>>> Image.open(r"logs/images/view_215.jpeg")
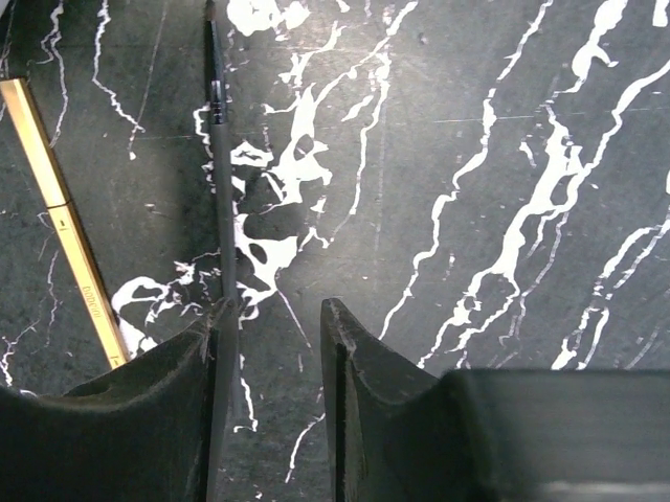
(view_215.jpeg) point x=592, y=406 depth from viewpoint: 34 millimetres
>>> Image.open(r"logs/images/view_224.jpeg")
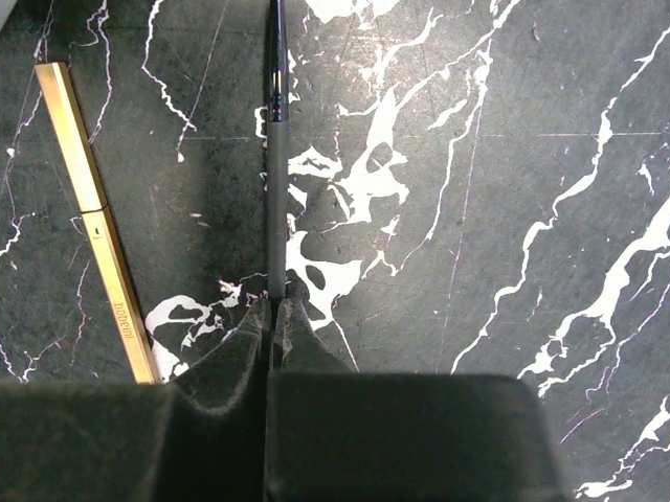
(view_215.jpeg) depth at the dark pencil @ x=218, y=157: 154 millimetres
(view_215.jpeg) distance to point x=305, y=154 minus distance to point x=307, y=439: -54 millimetres
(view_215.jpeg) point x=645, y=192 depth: 197 millimetres
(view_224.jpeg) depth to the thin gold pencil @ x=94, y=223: 127 millimetres
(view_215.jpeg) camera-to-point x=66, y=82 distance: 135 millimetres
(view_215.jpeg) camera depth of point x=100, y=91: 138 millimetres
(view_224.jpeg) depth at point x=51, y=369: 150 millimetres
